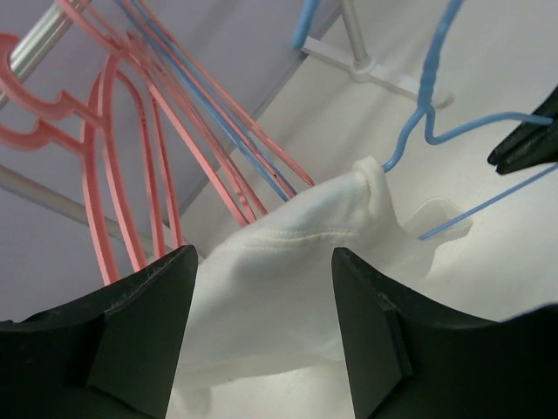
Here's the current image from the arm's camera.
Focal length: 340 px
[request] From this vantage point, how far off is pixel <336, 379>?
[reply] About 0.533 meters
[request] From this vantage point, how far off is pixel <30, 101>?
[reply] About 0.283 meters
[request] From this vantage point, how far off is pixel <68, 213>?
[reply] About 0.375 meters
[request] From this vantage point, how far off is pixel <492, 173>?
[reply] About 0.549 meters
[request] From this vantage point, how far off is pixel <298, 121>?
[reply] About 0.733 meters
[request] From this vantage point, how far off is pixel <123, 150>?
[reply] About 0.614 meters
